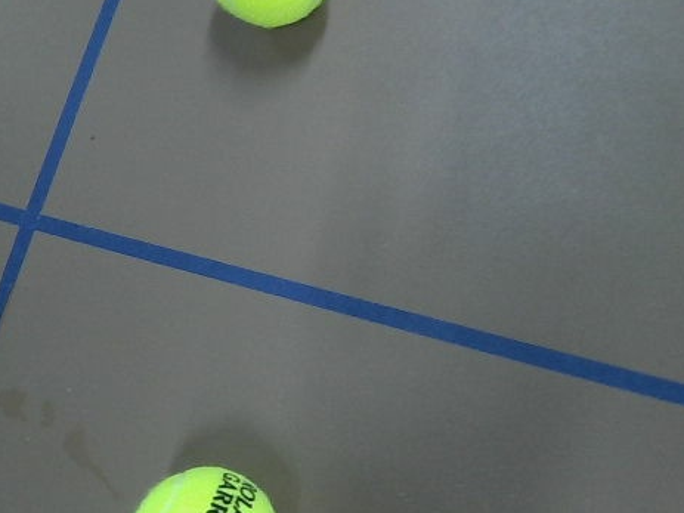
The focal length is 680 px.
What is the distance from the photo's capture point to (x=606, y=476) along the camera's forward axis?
1.052ft

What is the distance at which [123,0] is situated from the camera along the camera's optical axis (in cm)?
41.8

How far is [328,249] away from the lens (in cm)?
36.5

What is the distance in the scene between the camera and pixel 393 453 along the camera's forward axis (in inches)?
13.28

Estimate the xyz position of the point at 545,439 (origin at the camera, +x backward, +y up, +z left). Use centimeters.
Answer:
(-32.8, -8.8, -9.8)

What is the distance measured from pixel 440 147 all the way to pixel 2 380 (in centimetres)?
27.6

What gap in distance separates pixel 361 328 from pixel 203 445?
0.336 ft

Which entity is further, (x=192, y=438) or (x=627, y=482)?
(x=192, y=438)

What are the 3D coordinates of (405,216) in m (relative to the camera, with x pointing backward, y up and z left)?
(-0.362, 0.021, -0.034)

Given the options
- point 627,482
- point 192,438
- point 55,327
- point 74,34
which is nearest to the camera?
point 627,482

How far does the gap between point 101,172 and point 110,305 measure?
0.260 ft

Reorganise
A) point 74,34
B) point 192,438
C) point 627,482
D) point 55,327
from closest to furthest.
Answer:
point 627,482, point 192,438, point 55,327, point 74,34

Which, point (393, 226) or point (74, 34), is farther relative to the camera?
point (74, 34)

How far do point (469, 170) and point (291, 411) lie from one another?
0.16 m

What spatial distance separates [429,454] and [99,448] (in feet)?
0.57

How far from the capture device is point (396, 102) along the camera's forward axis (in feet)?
1.23

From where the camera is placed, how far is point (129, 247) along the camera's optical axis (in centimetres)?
38.2

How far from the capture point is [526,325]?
0.34 m

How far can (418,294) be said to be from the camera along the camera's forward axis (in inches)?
13.86

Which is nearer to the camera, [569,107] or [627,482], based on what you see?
[627,482]

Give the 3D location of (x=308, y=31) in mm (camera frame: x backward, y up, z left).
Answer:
(-394, 129, 20)

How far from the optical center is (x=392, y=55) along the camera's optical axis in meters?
0.38

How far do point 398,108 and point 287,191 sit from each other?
0.248ft
